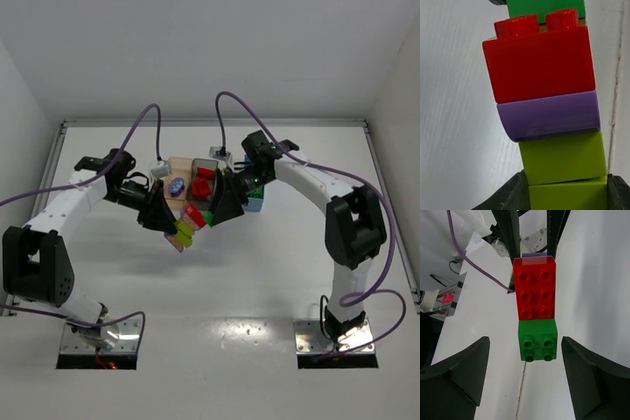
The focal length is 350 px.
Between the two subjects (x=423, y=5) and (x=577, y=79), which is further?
(x=423, y=5)

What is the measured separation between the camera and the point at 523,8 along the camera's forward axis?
0.148m

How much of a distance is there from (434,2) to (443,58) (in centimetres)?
5.5

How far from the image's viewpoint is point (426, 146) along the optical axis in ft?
1.033

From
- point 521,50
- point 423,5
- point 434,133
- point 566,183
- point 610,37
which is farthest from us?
point 610,37

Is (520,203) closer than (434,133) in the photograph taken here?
Yes

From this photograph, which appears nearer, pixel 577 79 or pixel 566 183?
pixel 577 79

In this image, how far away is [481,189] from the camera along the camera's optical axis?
32.5 centimetres

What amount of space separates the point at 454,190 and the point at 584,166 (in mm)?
210

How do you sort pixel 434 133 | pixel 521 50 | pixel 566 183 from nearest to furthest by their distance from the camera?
pixel 521 50
pixel 566 183
pixel 434 133

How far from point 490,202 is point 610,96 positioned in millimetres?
336

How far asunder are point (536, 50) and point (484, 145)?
24.1cm

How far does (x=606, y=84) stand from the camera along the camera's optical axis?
426mm

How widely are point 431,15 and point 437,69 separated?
52 mm

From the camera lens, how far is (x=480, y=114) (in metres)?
0.344

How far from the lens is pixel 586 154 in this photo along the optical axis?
12.7cm

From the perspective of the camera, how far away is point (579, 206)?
0.134 m

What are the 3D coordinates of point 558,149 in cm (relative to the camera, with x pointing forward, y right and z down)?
(12.8, 1.2, 1.6)

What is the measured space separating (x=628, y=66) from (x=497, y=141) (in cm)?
21.0

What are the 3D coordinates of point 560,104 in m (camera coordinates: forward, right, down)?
(0.110, 0.011, 0.000)

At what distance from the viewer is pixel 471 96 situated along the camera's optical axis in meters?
0.345

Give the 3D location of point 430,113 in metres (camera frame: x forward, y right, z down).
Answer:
(0.324, -0.081, 0.008)

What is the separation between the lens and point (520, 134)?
11.8cm
